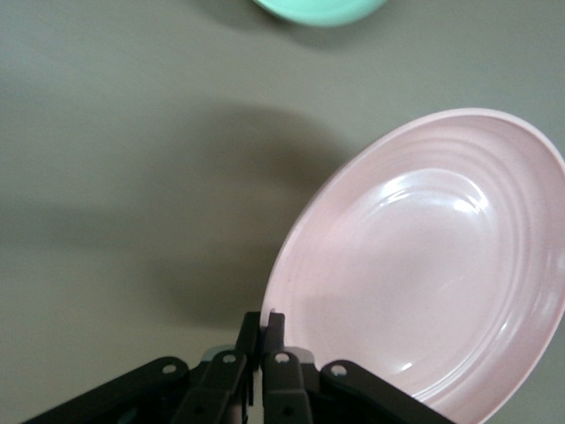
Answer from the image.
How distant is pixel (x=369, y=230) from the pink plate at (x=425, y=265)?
43 mm
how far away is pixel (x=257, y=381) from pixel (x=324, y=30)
253 mm
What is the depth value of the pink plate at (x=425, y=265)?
191 mm
